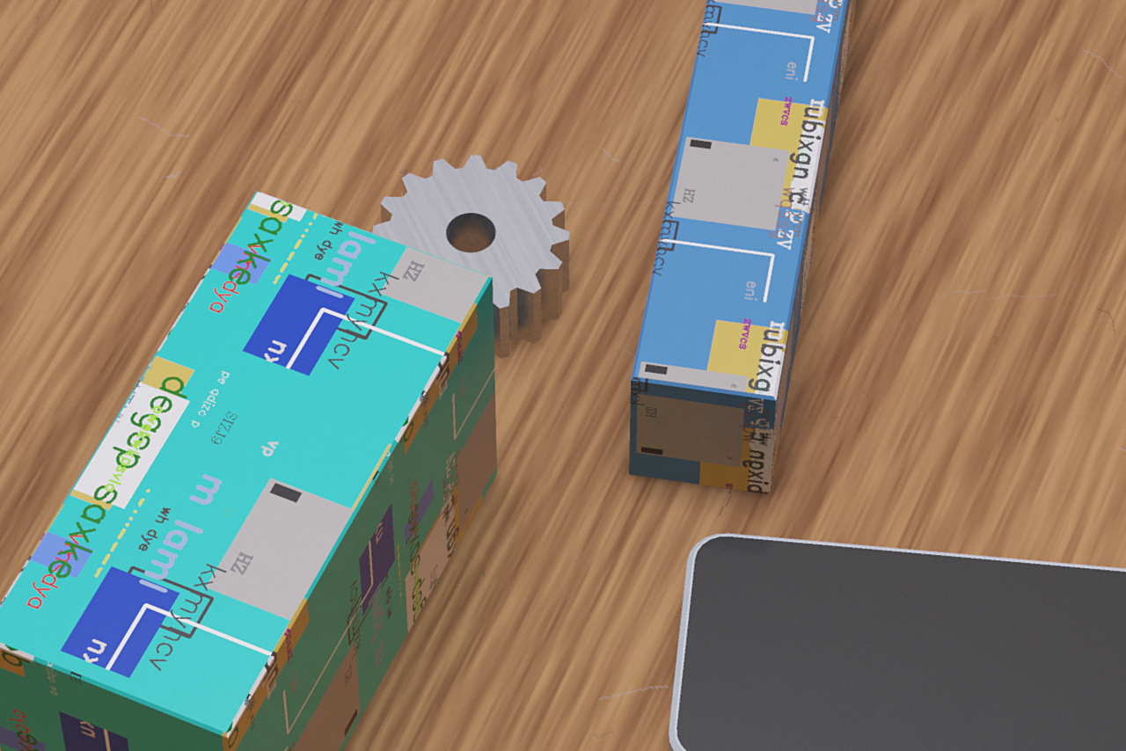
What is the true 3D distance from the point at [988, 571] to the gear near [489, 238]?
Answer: Roughly 0.17 meters.
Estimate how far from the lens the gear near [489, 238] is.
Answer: The depth is 1.28 meters.
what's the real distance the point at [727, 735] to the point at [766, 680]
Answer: Around 0.02 meters, point to point.
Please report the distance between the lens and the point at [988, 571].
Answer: The camera is 1.22 meters from the point at [988, 571].
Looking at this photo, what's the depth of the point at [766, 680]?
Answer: About 1.20 meters.
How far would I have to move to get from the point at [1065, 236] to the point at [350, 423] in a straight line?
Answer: Roughly 0.25 meters.
